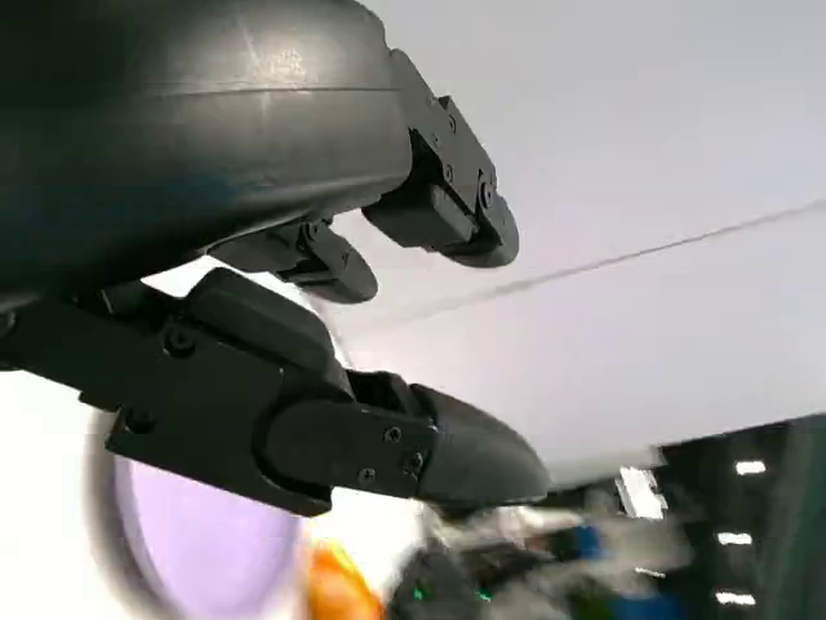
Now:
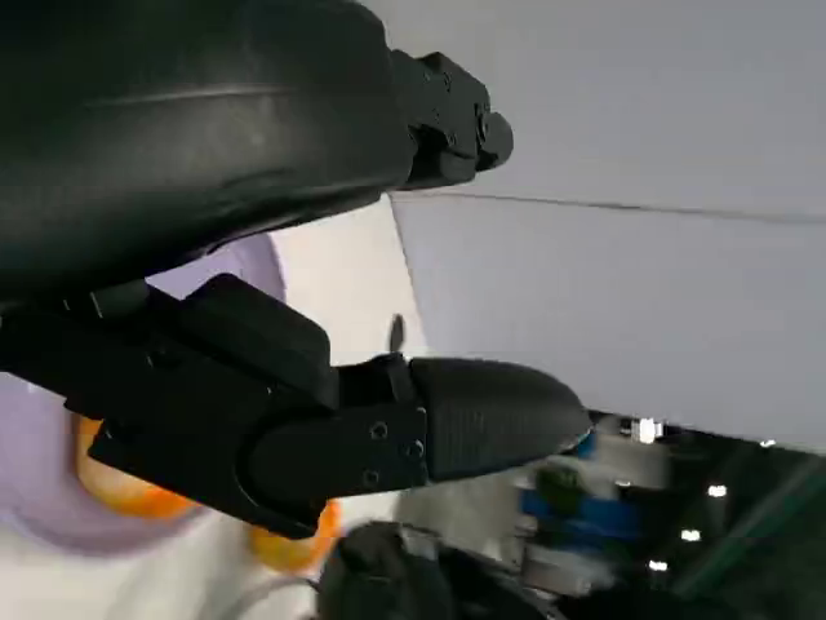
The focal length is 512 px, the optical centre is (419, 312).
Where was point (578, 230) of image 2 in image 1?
[492, 312]
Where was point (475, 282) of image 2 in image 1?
[428, 379]
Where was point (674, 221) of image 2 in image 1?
[555, 284]
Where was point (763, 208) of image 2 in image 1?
[608, 258]
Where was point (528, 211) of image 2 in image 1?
[450, 309]
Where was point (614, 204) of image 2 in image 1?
[510, 285]
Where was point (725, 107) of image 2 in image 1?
[555, 201]
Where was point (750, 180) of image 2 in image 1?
[591, 242]
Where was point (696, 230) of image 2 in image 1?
[572, 286]
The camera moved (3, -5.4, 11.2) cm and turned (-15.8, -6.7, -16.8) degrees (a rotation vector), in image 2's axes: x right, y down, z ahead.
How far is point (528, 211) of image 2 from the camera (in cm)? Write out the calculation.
In image 1: (450, 309)
Lens distortion: small
With the camera's turn undone = (450, 309) rotated by (15.8, 6.7, 16.8) degrees = (534, 184)
Shift in y = 184 - 211 = -27 px
Pixels from centre = 184 - 312 = -128 px
Depth = (focal length * move down - pixels from centre * move ahead) / shift = (512 * (-5.4) - (-128) * 11.2) / (-27) = (-2764.8 - (-1433.6)) / (-27) = -1331.2 / (-27) = 49.3 cm
